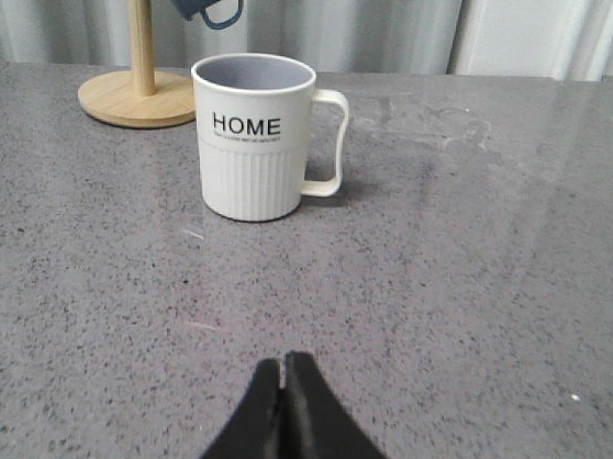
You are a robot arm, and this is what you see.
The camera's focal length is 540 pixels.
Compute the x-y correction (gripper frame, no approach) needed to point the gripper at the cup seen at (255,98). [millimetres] left by 16 and up by 45
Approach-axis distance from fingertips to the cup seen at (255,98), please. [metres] 0.226
